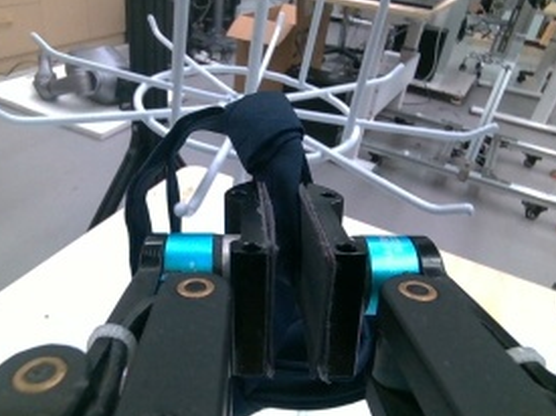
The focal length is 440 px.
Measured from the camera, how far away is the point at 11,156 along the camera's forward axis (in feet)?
5.499

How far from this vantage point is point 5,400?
4.9 centimetres

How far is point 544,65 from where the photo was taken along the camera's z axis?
3290 millimetres

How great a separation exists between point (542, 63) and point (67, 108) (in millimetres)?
3256

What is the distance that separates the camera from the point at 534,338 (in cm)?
41.3

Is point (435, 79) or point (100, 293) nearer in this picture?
point (100, 293)

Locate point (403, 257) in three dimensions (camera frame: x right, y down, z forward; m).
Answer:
(0.023, 0.009, 0.085)

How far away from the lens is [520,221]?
1.830m

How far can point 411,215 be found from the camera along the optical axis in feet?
5.767

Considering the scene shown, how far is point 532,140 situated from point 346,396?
9.429 ft

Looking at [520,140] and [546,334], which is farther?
[520,140]

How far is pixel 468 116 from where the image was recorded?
8.960 feet

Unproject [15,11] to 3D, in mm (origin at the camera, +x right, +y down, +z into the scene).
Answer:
(-1444, -1086, 2239)

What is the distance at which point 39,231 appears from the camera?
4.358 ft

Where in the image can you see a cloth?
[263,140]

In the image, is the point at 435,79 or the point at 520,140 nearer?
the point at 520,140

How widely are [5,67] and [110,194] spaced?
166.4cm

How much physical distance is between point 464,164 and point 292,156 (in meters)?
2.001
